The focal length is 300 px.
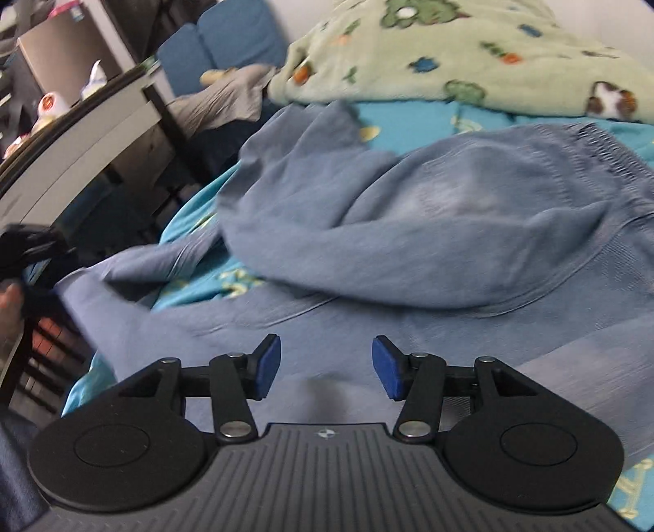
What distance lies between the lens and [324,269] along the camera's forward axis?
0.685 feet

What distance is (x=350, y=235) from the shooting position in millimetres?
205

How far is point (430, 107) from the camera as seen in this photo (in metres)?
0.44

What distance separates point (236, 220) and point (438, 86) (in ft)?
1.31

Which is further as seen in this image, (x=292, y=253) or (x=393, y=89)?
(x=393, y=89)

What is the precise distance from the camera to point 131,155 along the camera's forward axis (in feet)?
3.45

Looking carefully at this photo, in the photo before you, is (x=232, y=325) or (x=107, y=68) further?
(x=107, y=68)

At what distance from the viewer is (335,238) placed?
0.21 meters

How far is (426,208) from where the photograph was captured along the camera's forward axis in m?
0.23

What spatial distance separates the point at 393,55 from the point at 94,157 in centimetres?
72.0

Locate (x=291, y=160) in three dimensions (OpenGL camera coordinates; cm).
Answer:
(-5.4, 15.3, -41.6)

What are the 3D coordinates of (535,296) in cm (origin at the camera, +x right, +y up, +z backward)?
(13.3, -1.9, -16.3)

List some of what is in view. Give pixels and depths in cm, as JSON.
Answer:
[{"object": "green blanket", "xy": [469, 53], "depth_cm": 39.8}]

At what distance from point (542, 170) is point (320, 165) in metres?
0.27

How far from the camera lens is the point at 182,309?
0.914ft

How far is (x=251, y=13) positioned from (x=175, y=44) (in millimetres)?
445

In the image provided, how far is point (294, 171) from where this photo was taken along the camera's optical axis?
40.1 cm

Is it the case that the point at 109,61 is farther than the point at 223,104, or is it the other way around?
the point at 109,61
